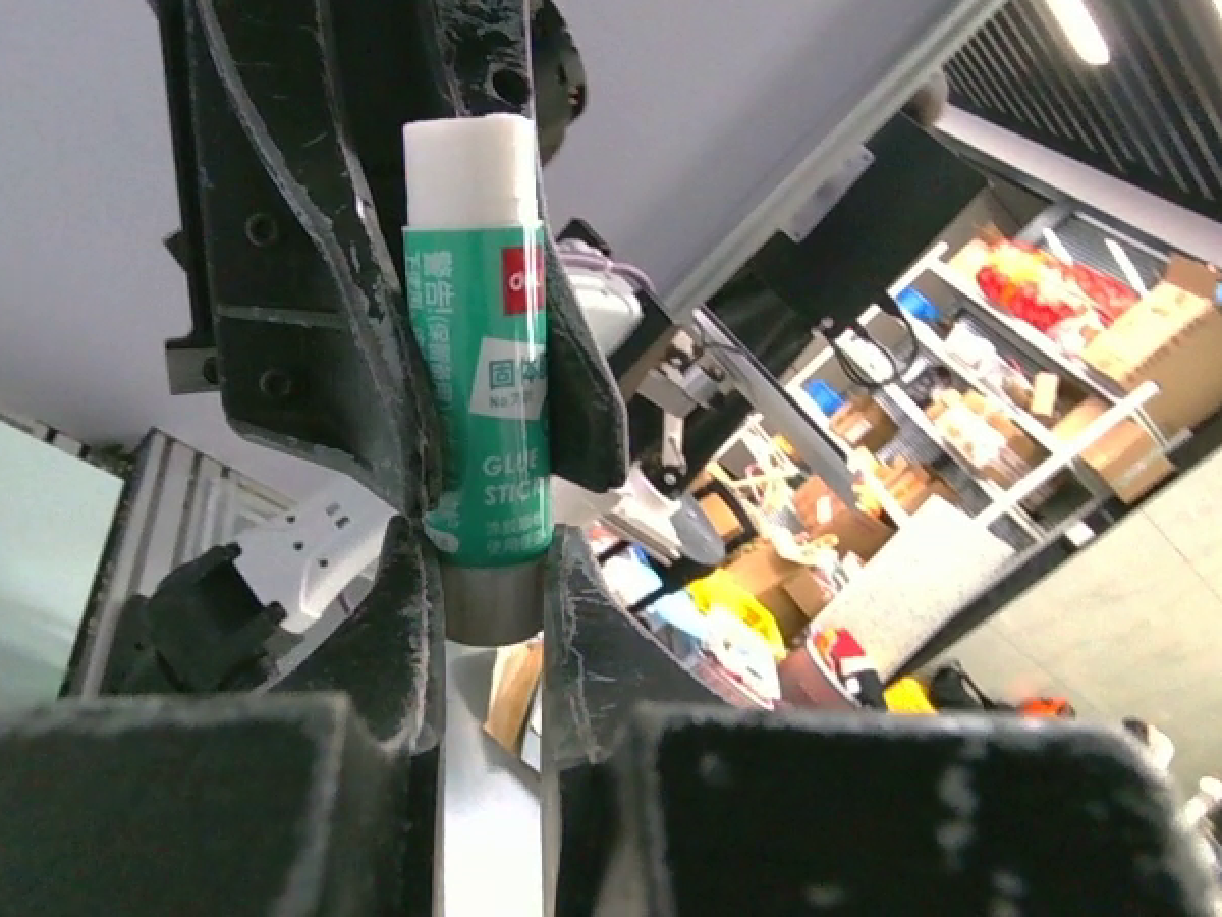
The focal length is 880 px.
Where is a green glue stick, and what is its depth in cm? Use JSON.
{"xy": [471, 235], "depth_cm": 11.6}
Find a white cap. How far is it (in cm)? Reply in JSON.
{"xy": [471, 157], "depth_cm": 11.6}
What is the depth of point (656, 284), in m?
0.833
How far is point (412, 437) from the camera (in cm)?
12.0
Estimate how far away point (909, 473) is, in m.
4.126
